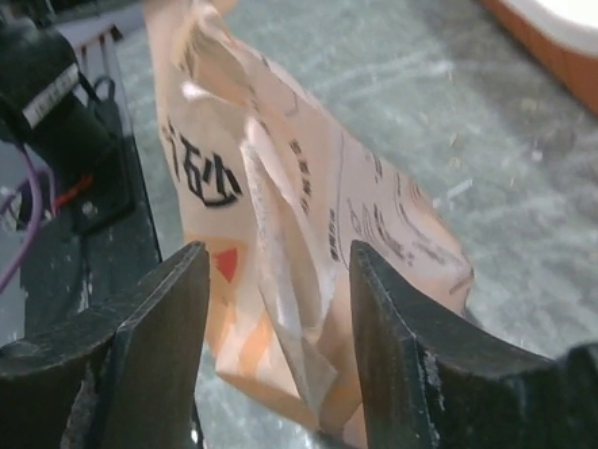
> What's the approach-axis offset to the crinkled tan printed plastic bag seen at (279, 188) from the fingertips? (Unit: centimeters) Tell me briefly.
Roughly 1 cm ahead of the tips.
